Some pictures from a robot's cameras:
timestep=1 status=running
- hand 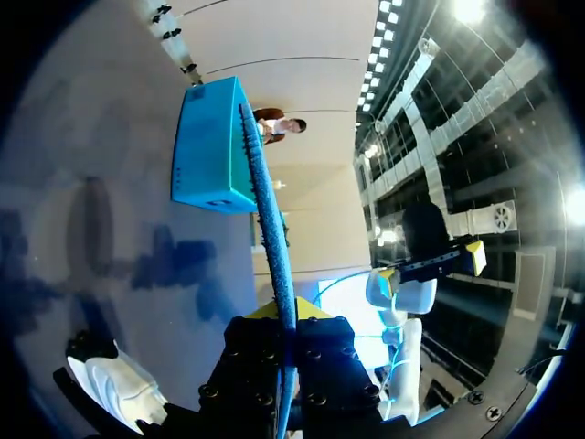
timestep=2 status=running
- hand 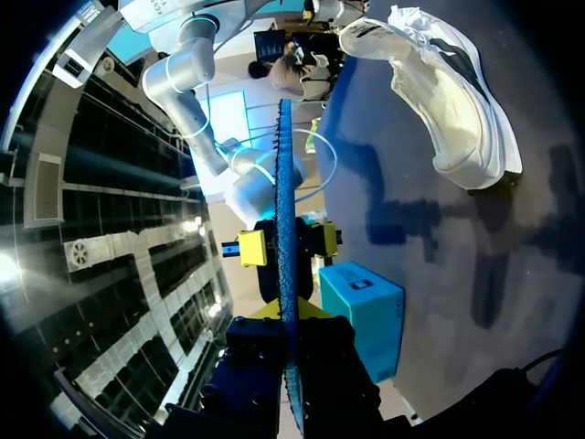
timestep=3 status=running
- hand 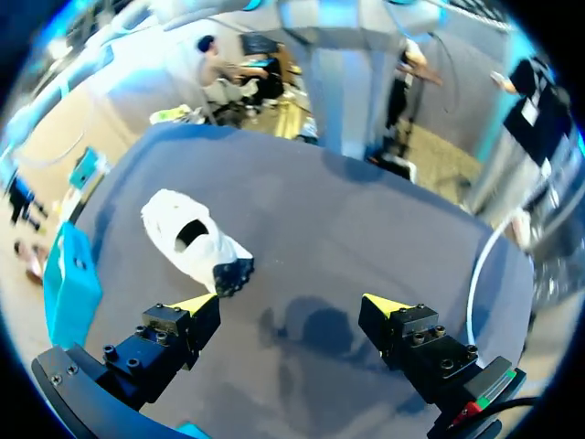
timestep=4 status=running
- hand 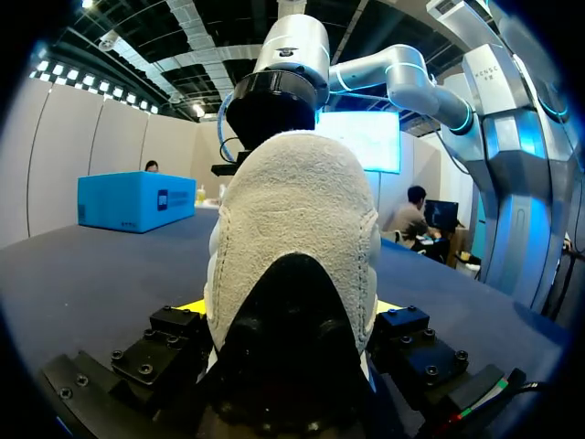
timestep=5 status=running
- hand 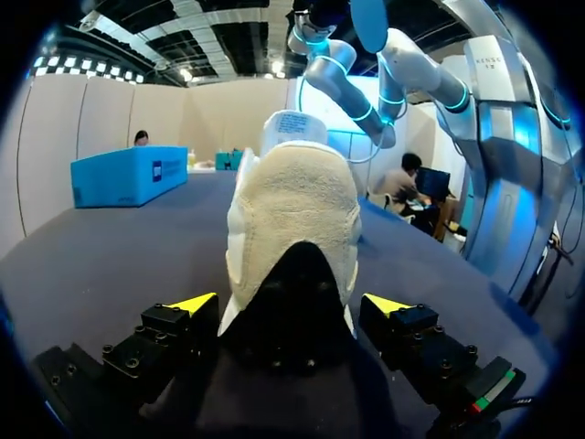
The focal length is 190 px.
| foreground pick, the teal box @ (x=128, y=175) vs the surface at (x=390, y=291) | The surface at (x=390, y=291) |
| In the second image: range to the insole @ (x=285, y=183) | 0.3 feet |
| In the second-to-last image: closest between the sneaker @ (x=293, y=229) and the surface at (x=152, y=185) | The sneaker @ (x=293, y=229) |
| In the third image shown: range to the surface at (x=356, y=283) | 0.9 feet |
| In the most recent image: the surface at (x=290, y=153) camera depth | 0.2 feet |
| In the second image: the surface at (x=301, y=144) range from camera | 6.8 feet |
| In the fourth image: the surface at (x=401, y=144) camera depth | 6.7 feet |
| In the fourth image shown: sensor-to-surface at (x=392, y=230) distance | 5.8 feet |
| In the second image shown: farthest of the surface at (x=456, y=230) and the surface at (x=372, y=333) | The surface at (x=372, y=333) |
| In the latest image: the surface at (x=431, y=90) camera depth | 1.0 feet |
